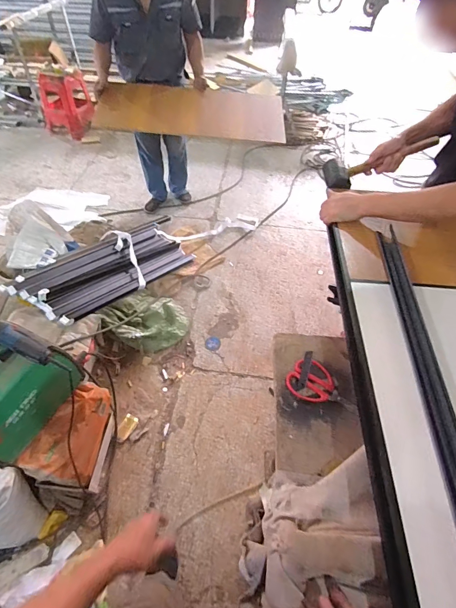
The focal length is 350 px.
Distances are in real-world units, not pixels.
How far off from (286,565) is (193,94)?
6.878ft

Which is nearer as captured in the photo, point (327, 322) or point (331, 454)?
point (331, 454)

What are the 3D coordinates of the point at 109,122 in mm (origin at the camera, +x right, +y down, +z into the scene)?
(-632, -974, 1863)

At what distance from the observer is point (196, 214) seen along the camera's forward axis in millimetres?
2647

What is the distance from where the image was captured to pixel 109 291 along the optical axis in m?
1.772

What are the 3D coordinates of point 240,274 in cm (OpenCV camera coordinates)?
(8.0, -19.2, 225.2)

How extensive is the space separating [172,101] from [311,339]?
5.524ft

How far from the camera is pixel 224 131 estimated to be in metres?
1.938

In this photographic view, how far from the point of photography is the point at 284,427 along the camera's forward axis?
0.736 metres

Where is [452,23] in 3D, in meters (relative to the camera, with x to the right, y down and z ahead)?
(0.475, -0.593, 0.746)

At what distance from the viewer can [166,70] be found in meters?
1.987

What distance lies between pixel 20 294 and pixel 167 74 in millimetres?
1480

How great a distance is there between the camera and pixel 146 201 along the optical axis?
2715mm

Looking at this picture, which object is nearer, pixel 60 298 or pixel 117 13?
pixel 60 298

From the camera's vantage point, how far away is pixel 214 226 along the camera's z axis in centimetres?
256.4

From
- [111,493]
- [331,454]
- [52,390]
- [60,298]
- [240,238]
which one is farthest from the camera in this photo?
[240,238]

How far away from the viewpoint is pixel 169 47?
6.246ft

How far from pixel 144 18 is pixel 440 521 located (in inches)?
89.93

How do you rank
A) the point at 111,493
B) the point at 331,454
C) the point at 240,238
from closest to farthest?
the point at 331,454, the point at 111,493, the point at 240,238

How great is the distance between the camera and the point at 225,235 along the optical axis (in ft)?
8.171

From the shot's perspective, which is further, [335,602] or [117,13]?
[117,13]

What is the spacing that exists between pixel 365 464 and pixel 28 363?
986 mm

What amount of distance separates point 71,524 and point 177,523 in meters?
0.399
